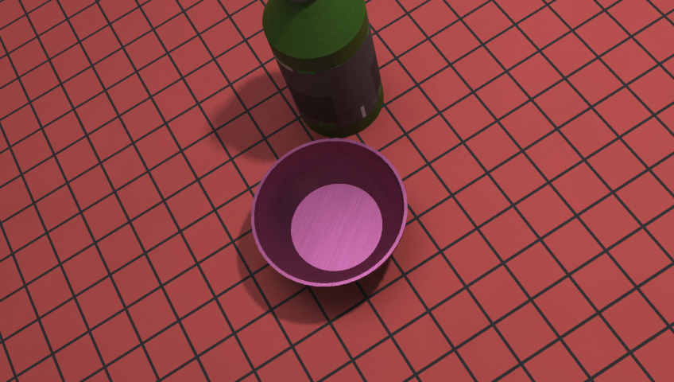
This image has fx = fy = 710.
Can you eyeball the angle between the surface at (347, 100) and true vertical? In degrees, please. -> 0°
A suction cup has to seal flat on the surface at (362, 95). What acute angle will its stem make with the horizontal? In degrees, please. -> 0°
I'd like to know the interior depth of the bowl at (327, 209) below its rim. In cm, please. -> 3 cm
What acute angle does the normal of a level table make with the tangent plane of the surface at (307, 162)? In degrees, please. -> 27°
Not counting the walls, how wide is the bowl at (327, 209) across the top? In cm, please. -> 9 cm
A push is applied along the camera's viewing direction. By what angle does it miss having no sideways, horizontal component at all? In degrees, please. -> 25°
